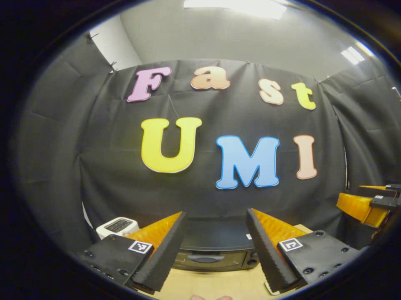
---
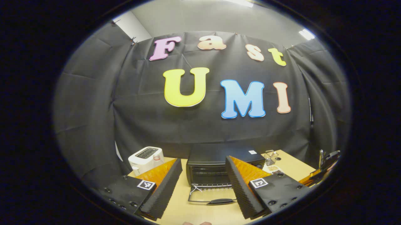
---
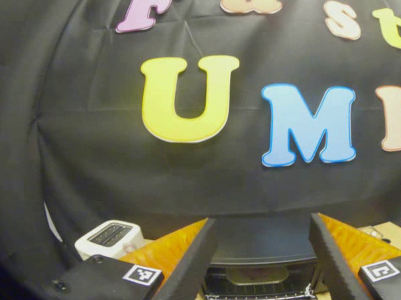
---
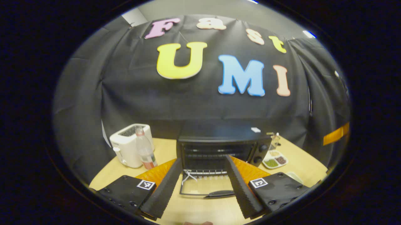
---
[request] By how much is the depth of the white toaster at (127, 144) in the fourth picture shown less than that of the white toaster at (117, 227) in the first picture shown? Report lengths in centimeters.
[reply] 12.5 centimeters
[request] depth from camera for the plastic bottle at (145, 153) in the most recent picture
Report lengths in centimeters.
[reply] approximately 30.6 centimeters
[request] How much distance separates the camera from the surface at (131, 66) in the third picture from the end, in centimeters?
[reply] approximately 66.2 centimeters
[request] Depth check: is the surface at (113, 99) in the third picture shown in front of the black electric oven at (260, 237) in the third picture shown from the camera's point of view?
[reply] nope
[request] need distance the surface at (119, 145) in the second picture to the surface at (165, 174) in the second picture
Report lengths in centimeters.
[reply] approximately 96.7 centimeters
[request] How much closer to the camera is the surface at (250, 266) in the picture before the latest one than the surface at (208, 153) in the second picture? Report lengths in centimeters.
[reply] 8.9 centimeters
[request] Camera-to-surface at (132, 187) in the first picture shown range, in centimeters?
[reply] approximately 66.5 centimeters
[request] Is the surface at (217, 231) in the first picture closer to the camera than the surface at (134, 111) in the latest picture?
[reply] yep
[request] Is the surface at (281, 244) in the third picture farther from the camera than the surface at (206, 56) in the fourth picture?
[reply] nope
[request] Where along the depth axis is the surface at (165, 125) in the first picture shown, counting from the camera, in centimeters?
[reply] approximately 73.2 centimeters
